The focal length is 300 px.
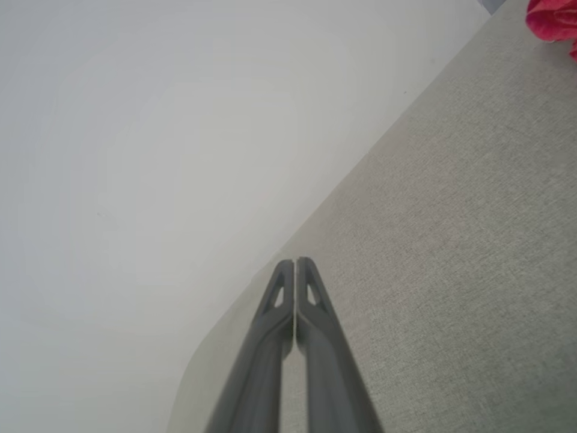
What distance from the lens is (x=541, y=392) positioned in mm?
137

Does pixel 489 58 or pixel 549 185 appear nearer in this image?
pixel 549 185

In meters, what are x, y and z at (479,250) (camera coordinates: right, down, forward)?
(0.127, 0.023, 0.196)

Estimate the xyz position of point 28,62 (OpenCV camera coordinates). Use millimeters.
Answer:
(-422, -250, 463)

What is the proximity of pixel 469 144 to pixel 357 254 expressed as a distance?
5.70 inches

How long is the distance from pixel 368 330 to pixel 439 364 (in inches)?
2.69

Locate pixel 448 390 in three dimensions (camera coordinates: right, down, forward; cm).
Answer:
(9.5, 10.3, 17.4)

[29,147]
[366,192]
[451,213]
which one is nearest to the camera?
[451,213]

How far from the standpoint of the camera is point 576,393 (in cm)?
12.6

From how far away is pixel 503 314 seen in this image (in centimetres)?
16.6

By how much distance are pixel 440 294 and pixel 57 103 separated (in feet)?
2.09

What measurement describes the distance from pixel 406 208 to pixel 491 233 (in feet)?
0.30

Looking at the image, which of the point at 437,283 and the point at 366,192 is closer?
the point at 437,283

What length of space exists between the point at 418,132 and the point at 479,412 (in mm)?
274

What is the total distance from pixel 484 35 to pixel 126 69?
514 mm

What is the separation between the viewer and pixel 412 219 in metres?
0.27

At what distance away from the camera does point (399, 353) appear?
0.699 ft

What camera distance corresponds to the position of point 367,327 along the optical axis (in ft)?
0.82

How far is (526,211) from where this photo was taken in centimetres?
18.1

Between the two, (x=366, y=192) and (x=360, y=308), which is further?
(x=366, y=192)

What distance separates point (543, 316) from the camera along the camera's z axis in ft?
0.49

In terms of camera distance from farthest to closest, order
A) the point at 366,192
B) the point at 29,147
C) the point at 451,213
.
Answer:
the point at 29,147, the point at 366,192, the point at 451,213

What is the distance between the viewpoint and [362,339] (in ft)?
0.82
